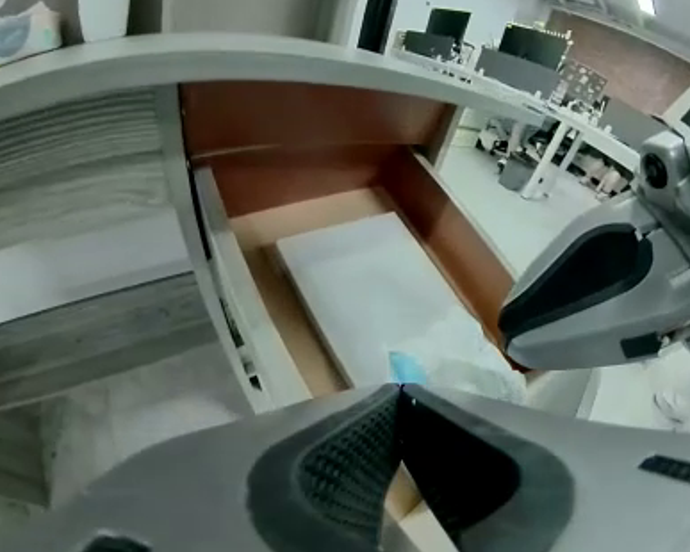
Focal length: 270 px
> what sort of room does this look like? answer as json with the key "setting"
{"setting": "office"}
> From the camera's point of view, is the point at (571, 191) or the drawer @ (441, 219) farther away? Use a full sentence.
Seen from the camera, of the drawer @ (441, 219) and the point at (571, 191) the further one is the point at (571, 191).
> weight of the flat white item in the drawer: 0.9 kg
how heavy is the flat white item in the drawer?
0.9 kg
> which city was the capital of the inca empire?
the capital of the inca empire was cusco.
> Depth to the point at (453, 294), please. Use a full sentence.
The picture puts the point at (453, 294) at a depth of 21.5 cm.
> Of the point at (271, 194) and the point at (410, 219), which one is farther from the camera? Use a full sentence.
Seen from the camera, of the point at (410, 219) and the point at (271, 194) the further one is the point at (410, 219).
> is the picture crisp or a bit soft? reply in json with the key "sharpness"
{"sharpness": "a bit soft"}
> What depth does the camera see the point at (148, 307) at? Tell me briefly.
The scene depth at the point at (148, 307) is 48.5 cm.
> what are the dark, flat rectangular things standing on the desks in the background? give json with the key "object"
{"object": "computer monitors"}
